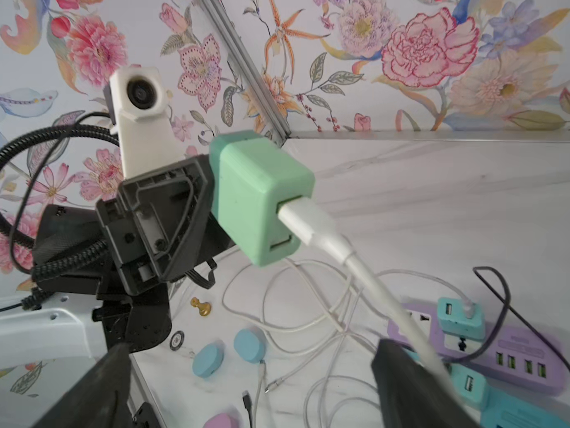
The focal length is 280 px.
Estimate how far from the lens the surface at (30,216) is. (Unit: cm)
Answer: about 49.9 cm
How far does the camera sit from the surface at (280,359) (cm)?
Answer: about 47.3 cm
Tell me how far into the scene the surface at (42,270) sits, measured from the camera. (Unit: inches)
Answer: about 7.2 in
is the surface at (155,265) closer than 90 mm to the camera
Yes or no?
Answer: no
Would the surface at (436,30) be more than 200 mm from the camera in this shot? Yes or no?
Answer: yes
